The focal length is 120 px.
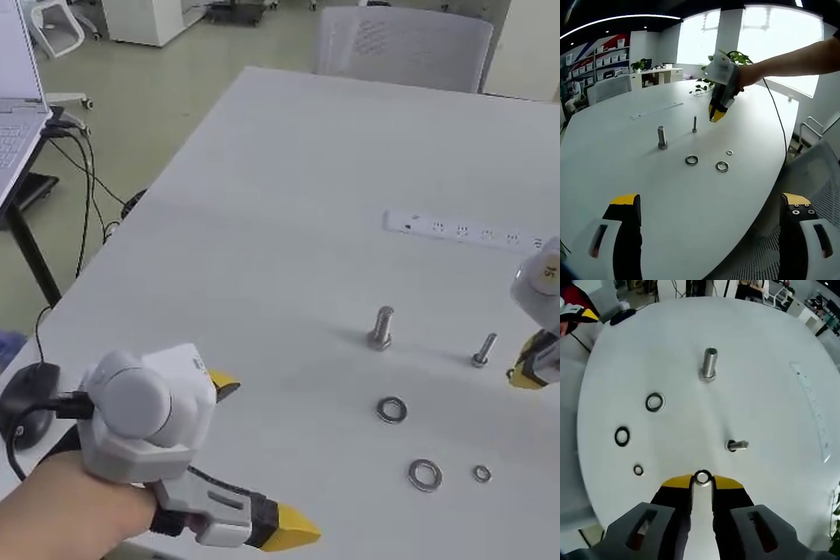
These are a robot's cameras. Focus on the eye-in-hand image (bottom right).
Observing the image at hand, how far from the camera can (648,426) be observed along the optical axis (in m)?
0.189

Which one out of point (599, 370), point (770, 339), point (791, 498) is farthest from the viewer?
point (770, 339)

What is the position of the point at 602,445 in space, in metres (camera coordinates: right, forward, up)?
(-0.180, 0.174, -0.046)

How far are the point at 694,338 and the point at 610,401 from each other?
0.756 feet

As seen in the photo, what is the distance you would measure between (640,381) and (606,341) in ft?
0.830

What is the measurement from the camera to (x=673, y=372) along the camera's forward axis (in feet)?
0.712

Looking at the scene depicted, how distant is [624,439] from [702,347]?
0.239 meters

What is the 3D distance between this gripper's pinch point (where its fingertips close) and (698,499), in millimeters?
72

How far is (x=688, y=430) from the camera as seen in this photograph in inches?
7.54

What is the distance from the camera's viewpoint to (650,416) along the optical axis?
7.61 inches

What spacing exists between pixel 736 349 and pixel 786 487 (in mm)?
317

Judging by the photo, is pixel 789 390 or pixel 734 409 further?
pixel 789 390

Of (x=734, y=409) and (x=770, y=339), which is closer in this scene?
(x=734, y=409)

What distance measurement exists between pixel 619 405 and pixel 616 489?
0.156 meters

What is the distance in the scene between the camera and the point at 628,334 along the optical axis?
0.817 ft

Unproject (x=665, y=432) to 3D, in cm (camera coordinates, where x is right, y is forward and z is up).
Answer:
(-5.4, 18.8, -2.0)

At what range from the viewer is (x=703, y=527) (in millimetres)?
150

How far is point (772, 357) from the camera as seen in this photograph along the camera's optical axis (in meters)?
0.250

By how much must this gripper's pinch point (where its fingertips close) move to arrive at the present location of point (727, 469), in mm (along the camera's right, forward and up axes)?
(40, 55, -12)

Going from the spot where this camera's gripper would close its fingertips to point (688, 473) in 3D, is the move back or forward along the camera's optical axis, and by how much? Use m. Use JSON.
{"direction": "forward", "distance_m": 0.051}

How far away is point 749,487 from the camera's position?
17.3 centimetres

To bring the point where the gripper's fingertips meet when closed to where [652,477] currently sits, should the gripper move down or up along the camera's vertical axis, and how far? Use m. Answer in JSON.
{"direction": "down", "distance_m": 0.024}

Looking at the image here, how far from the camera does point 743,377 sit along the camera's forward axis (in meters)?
0.223

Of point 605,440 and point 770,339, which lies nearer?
point 605,440

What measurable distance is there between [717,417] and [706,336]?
0.662ft

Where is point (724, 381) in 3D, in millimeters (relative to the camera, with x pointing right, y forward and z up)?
(44, 217, 70)

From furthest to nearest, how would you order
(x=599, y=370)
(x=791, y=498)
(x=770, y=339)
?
(x=770, y=339) > (x=599, y=370) > (x=791, y=498)
